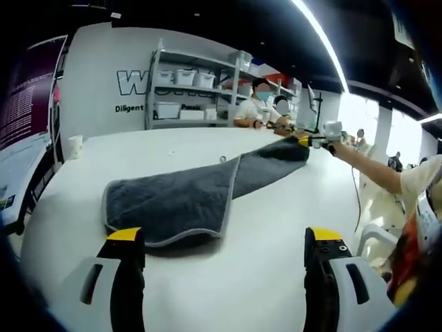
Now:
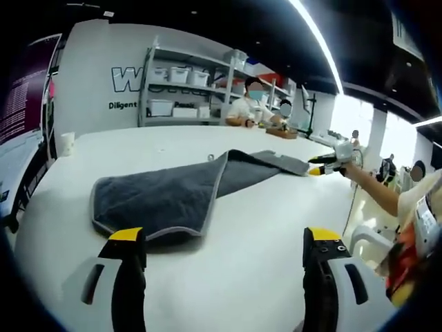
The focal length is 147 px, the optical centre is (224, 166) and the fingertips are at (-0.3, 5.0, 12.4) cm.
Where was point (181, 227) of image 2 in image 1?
[201, 229]
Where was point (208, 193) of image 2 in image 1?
[224, 194]
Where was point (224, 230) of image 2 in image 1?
[242, 231]
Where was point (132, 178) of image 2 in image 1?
[145, 181]
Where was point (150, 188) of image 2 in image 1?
[165, 191]
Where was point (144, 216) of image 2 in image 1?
[162, 220]
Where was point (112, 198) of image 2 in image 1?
[126, 201]
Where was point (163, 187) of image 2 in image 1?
[179, 190]
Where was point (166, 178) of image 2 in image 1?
[181, 181]
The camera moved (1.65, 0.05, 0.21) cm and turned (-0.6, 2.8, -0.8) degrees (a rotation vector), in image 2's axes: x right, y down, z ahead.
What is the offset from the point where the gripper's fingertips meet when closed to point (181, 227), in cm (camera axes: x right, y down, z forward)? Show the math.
Same point in image 1: (201, 229)
Lens distortion: too large to triangulate
Depth ≈ 16.9 cm
Right of the camera ≈ -5.4 cm
Down from the camera ≈ 7.8 cm
Offset = (right, down, depth) - fingertips = (-5.4, 7.8, 16.9) - (-0.3, 5.0, 12.4) = (-5.1, 2.8, 4.5) cm
Would closing now pinch that exact spot? no
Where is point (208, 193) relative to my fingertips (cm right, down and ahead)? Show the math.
Same point in image 1: (224, 194)
Lens distortion: small
With the camera's turn undone = (224, 194) rotated by (0.6, -2.8, 0.8) degrees = (216, 192)
Parallax in x = 216 - 208 = 8 px, too small to triangulate
Depth ≈ 28.6 cm
Right of the camera = (x - centre x) × depth / focal length = (208 - 224) × 28.6 / 147 = -3.1 cm
Down from the camera = (y - centre y) × depth / focal length = (193 - 166) × 28.6 / 147 = 5.3 cm
Offset = (right, down, depth) - fingertips = (-3.1, 5.3, 28.6) - (-0.3, 5.0, 12.4) = (-2.8, 0.3, 16.2) cm
Would closing now pinch that exact spot? no
